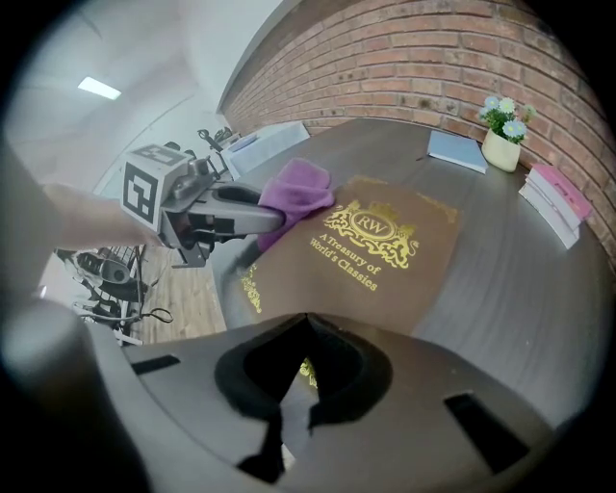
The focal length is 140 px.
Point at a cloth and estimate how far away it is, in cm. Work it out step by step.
Position in the image: (296, 194)
Edge pixels: (272, 179), (300, 221)
Size in the image = sqrt((300 - 272)**2 + (221 - 179)**2) = 50 px
Actual size ~ 5.7 cm
Depth = focal length * actual size / size in the image = 140 * 5.7 / 50 = 16.0 cm
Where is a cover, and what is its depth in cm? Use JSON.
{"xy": [361, 253], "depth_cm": 12.5}
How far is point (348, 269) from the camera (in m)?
0.121
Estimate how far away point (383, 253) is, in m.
0.119
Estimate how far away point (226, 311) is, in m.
0.181
